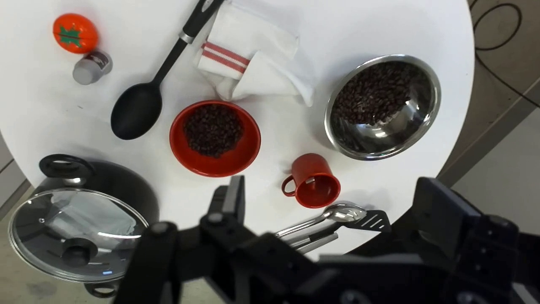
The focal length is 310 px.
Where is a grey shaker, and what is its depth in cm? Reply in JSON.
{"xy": [86, 73], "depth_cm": 47.7}
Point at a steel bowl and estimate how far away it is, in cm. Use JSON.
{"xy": [379, 145], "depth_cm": 61.8}
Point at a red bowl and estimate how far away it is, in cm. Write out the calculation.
Pixel: (249, 148)
Edge pixels: (169, 138), (260, 138)
Size in pixels = 260 - 169 = 91 px
Real size ≈ 16.3 cm
Depth = focal length × real size / size in pixels = 310 × 16.3 / 91 = 55.5 cm
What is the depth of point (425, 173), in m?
0.70
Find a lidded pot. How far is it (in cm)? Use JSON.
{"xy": [139, 186], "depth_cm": 62.9}
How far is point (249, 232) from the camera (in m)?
0.11
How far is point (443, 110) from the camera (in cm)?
62.2
